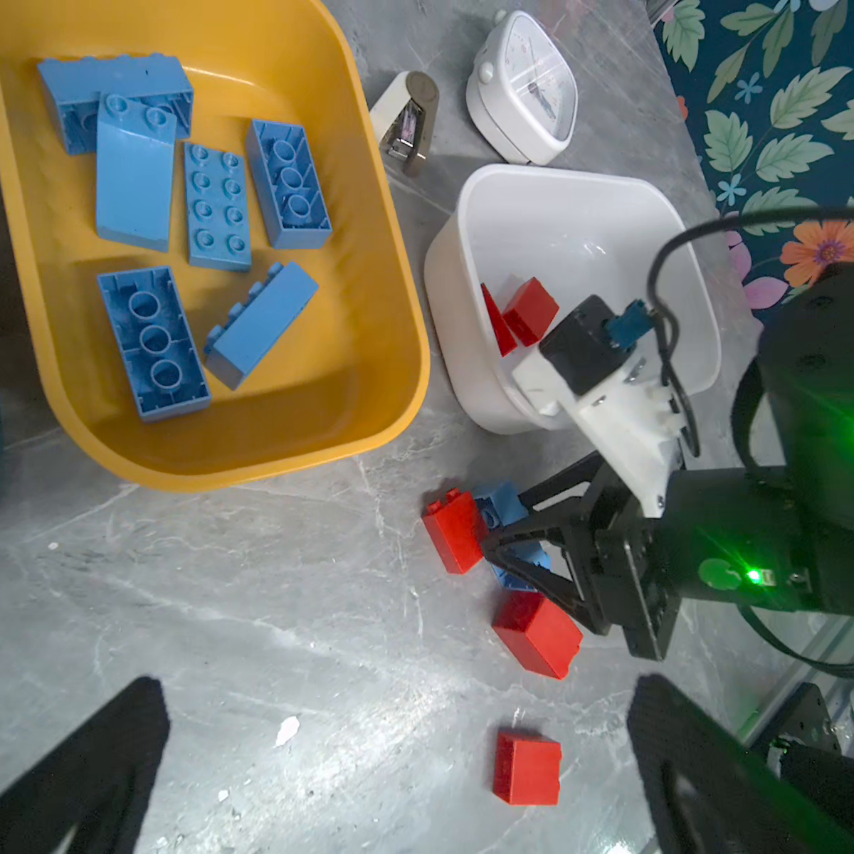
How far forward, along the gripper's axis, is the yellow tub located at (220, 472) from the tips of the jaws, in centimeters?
9.5 cm

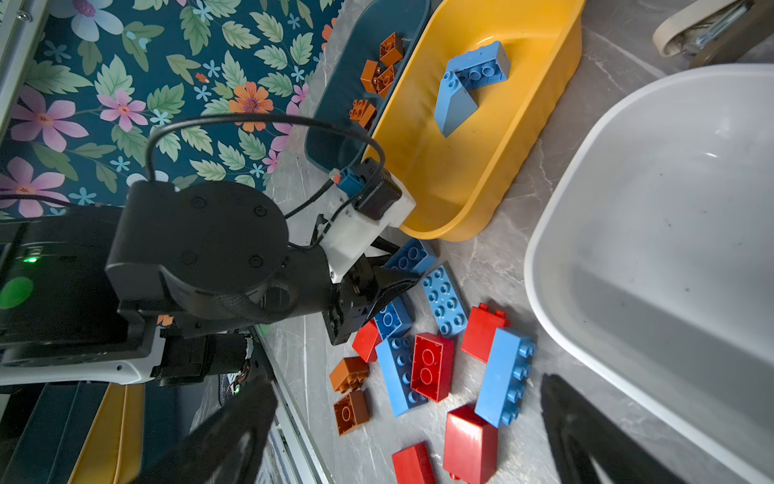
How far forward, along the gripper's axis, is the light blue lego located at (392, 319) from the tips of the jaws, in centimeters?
16.3 cm

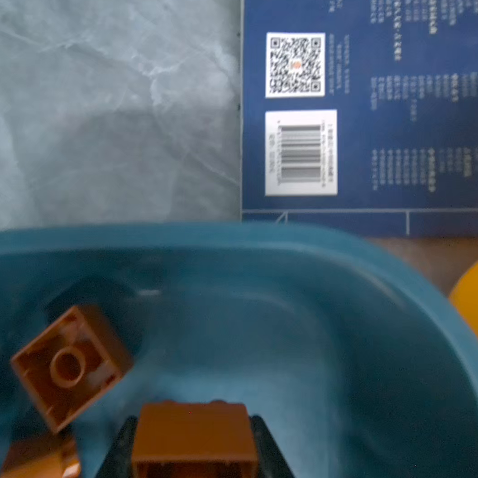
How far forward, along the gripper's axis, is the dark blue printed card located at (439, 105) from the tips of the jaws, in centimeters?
7.4 cm

